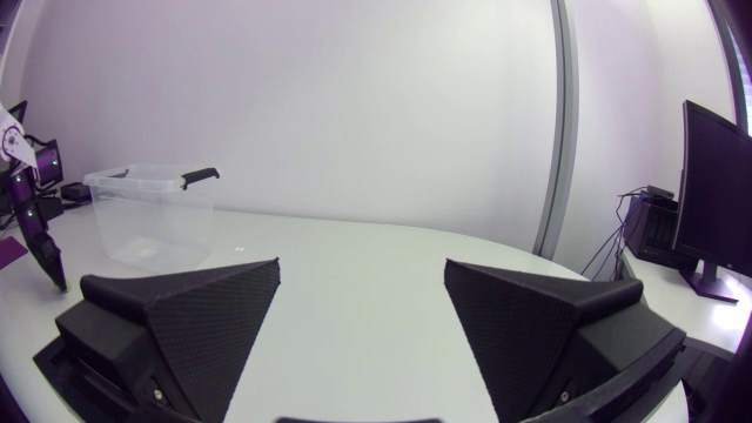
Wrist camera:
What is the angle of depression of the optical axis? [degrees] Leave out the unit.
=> 16
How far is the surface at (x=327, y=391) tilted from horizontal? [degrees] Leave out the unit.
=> 0
